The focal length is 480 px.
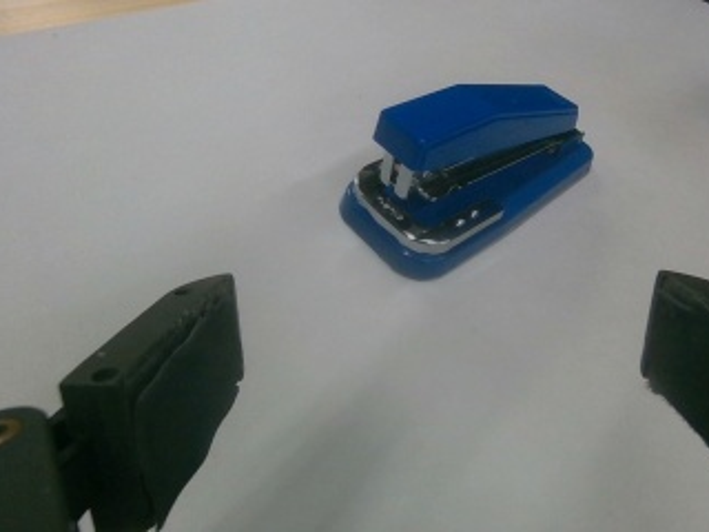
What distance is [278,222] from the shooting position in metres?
0.204

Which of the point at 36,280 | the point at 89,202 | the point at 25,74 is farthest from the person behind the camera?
the point at 25,74

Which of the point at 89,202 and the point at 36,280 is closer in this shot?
the point at 36,280

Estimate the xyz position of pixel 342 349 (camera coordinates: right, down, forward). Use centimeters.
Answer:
(-0.4, 2.9, 16.9)

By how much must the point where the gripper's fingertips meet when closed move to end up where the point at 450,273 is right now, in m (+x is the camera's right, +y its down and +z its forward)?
(0.020, -0.004, 0.081)

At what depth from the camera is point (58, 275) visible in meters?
0.179

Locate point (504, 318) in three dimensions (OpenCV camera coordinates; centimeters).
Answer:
(5.8, 2.0, 18.2)

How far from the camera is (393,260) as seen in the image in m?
0.189

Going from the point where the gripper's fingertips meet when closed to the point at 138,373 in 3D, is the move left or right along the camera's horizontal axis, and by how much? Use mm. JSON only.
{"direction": "left", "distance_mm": 48}

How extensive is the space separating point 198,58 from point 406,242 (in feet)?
0.587

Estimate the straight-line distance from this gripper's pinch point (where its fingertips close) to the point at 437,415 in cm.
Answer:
6.0

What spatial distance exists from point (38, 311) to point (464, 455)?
5.83 inches

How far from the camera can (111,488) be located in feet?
0.221

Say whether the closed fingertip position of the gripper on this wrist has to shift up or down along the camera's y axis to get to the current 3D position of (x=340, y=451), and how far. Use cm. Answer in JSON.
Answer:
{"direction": "down", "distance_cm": 4.8}

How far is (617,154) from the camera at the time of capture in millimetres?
258

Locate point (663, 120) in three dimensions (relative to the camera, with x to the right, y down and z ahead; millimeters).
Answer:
(195, -92, 286)

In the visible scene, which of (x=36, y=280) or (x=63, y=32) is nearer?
(x=36, y=280)

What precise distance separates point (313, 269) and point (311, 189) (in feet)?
0.150

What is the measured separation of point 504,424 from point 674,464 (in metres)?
0.058

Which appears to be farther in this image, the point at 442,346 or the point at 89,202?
the point at 89,202

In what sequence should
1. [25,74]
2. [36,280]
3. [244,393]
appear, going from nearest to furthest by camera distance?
[244,393], [36,280], [25,74]

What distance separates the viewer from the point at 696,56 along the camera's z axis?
35.2 cm

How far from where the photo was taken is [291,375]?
0.528ft

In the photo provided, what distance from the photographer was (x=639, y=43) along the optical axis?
0.357m

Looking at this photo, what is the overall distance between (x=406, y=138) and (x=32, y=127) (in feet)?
0.582

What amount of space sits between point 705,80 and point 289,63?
296 mm

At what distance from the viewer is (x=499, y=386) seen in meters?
0.163
